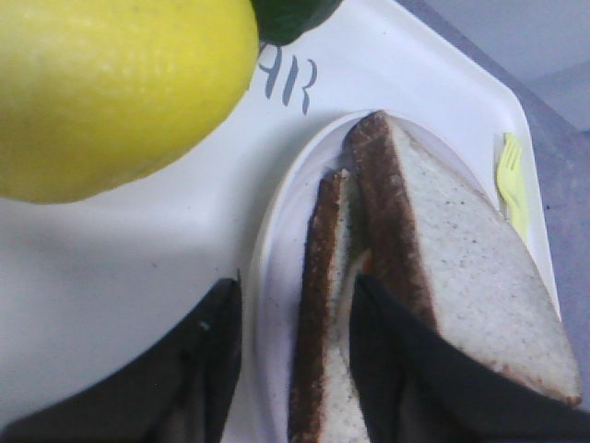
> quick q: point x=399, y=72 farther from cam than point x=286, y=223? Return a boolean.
true
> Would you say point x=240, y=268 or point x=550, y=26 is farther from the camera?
point x=550, y=26
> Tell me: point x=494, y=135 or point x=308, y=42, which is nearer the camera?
point x=308, y=42
